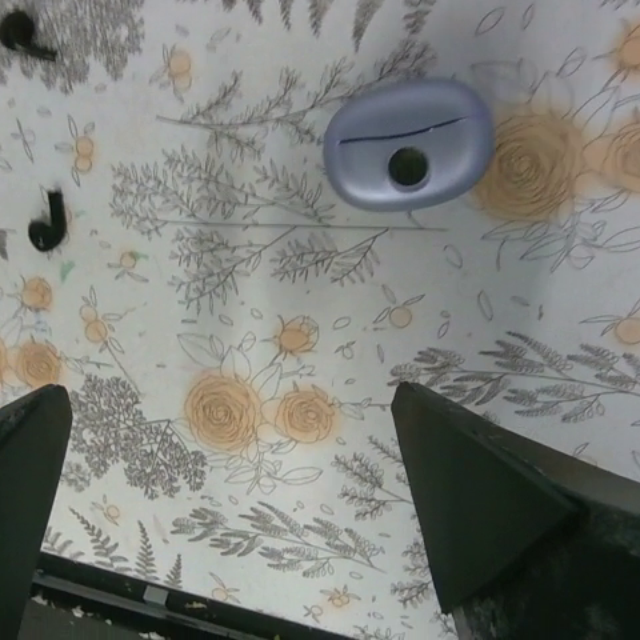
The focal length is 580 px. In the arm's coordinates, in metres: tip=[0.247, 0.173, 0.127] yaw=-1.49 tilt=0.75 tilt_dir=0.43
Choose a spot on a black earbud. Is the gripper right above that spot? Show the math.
Black earbud: at (47, 232)
Going straight down, the gripper lands at: (316, 320)
Gap right in the image ~ -0.134 m
Gap up in the image ~ 0.039 m
Image right, in the arm's axes = (cos(yaw), sin(yaw)) = (cos(-1.49), sin(-1.49)) = (0.081, -0.997)
Image up, in the arm's axes = (-sin(yaw), cos(yaw)) = (0.997, 0.081)
Move = gap right * image right + gap up * image up = -0.134 * (0.081, -0.997) + 0.039 * (0.997, 0.081) = (0.028, 0.137) m
New position = tip + move = (0.247, 0.173) + (0.028, 0.137) = (0.275, 0.310) m
Distance to move = sqrt(0.028**2 + 0.137**2) = 0.140 m
Lined up (within 0.02 m)? 0.140 >= 0.02, so no
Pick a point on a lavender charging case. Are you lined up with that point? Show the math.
Lavender charging case: at (407, 139)
Going straight down, the gripper lands at: (316, 320)
Gap right in the image ~ 0.037 m
Gap up in the image ~ 0.074 m
Image right, in the arm's axes = (cos(yaw), sin(yaw)) = (cos(-1.49), sin(-1.49)) = (0.081, -0.997)
Image up, in the arm's axes = (-sin(yaw), cos(yaw)) = (0.997, 0.081)
Move = gap right * image right + gap up * image up = 0.037 * (0.081, -0.997) + 0.074 * (0.997, 0.081) = (0.077, -0.031) m
New position = tip + move = (0.247, 0.173) + (0.077, -0.031) = (0.324, 0.142) m
Distance to move = sqrt(0.077**2 + (-0.031)**2) = 0.083 m
Lined up (within 0.02 m)? 0.083 >= 0.02, so no
